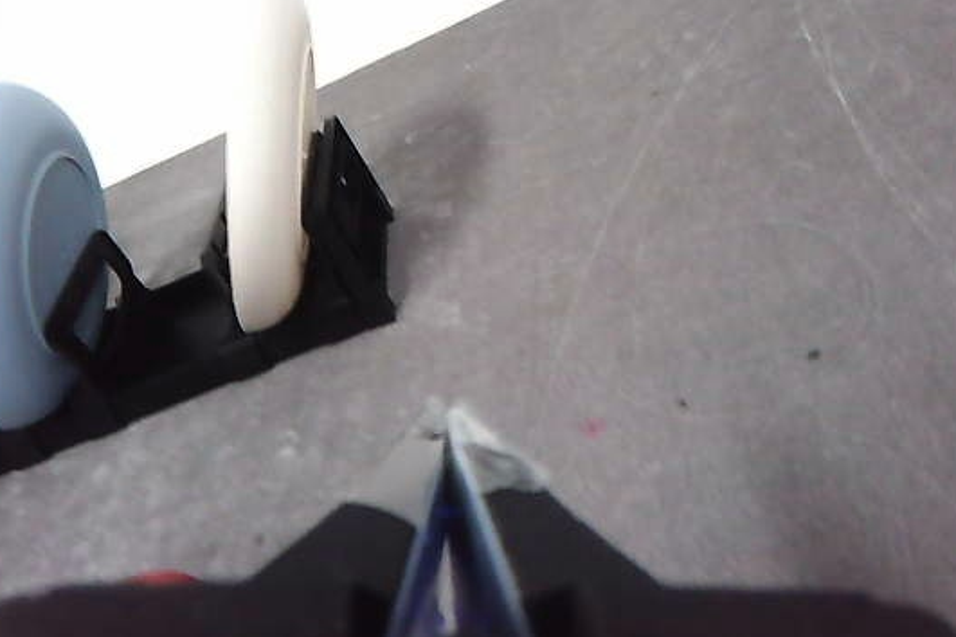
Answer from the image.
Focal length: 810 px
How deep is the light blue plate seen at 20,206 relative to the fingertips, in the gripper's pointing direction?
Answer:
11.3 in.
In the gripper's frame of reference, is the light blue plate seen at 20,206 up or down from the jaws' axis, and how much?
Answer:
Down: 1.9 in.
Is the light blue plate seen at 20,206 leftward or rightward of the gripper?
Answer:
Left.
